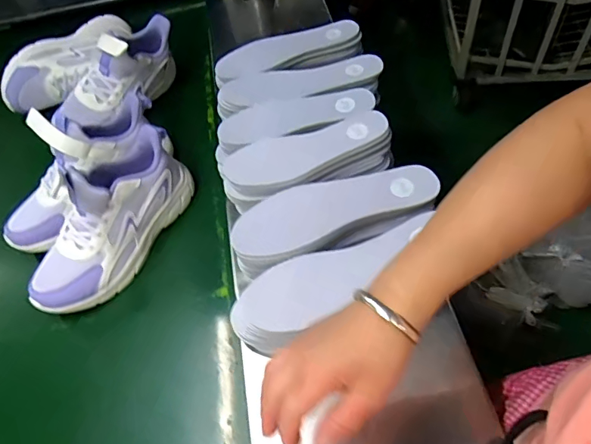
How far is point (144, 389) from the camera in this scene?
0.497 m

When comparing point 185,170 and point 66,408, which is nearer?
point 66,408

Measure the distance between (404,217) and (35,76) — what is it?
685 mm

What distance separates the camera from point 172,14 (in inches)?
41.13

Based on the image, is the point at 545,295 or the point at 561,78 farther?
the point at 561,78

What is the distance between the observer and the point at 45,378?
0.505 meters

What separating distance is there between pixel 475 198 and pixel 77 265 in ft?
1.555

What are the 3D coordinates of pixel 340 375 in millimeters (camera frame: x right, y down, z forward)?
(28, 96, 280)

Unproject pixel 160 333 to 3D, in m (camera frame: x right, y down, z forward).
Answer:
(-0.163, 0.133, 0.540)

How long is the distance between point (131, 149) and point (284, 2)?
528 mm

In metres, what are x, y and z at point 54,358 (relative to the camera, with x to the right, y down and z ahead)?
(-0.281, 0.160, 0.524)

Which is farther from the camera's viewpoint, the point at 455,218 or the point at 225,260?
the point at 225,260

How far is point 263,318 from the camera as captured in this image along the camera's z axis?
47.9 cm

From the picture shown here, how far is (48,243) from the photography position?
0.613m

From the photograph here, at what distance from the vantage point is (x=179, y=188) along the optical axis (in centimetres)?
62.9

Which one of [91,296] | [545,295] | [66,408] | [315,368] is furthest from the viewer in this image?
[545,295]

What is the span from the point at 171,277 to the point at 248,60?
0.354 m

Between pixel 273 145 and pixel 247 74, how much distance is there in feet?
0.558

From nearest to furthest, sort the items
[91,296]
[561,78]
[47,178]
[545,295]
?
[91,296] → [47,178] → [545,295] → [561,78]

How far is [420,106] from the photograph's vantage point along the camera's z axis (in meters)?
1.835

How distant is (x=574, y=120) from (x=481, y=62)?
1.433 metres

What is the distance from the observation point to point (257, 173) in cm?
57.2

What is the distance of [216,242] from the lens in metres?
0.619
